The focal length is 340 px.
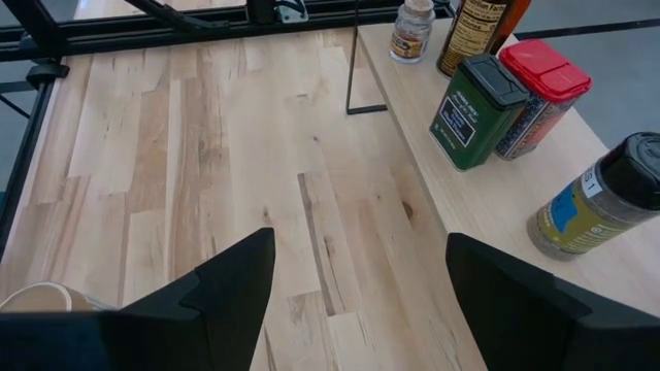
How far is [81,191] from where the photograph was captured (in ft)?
1.465

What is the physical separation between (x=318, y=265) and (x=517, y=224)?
224 millimetres

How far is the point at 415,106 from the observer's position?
0.348m

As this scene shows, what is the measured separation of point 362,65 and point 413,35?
0.835 ft

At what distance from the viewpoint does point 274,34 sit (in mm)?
642

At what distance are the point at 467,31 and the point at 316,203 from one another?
0.871 ft

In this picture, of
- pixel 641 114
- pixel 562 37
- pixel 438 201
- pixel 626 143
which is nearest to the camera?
pixel 626 143

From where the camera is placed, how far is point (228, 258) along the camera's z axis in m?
0.082

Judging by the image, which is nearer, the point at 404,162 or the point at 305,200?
the point at 305,200

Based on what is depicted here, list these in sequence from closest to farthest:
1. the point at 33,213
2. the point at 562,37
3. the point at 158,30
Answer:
the point at 33,213 < the point at 158,30 < the point at 562,37

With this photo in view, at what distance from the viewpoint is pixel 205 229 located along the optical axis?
0.426m

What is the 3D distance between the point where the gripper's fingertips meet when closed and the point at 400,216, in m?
0.348

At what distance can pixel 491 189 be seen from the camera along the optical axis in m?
0.299

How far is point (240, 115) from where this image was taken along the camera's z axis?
0.529m

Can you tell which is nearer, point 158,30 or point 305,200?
point 305,200

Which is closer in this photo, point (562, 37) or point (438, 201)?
point (438, 201)

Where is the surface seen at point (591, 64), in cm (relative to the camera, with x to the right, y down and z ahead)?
(141.3, -67.4, 179.7)

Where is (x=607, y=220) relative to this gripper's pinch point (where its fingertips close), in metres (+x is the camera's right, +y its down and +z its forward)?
(0.166, 0.002, 0.102)

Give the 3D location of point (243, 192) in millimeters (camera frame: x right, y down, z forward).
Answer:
(-120, 5, 457)

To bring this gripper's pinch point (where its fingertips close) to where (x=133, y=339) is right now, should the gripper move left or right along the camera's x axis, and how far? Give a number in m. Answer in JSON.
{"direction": "left", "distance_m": 0.035}

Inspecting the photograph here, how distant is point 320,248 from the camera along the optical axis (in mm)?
419

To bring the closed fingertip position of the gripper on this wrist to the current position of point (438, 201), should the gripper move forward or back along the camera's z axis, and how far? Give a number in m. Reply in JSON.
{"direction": "forward", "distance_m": 0.180}

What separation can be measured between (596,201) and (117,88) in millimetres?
651

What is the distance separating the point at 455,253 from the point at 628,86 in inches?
89.48

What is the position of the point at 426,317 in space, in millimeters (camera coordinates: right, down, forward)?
(109, 148, 380)

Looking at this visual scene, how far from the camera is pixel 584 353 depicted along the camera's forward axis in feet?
0.185

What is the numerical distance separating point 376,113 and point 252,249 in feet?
1.594
